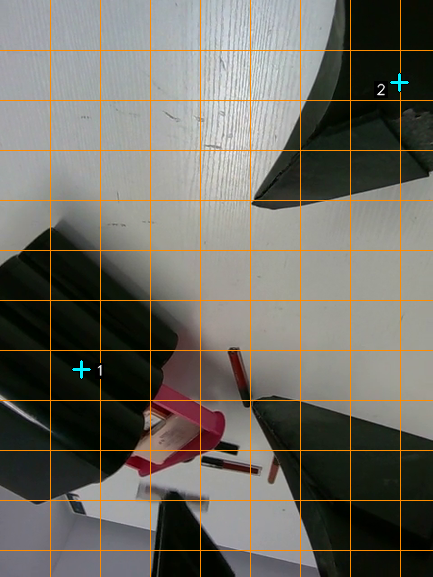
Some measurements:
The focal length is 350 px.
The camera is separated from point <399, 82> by six centimetres.
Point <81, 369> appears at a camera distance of thirty-one centimetres.
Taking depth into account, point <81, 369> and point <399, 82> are thirty-two centimetres apart.
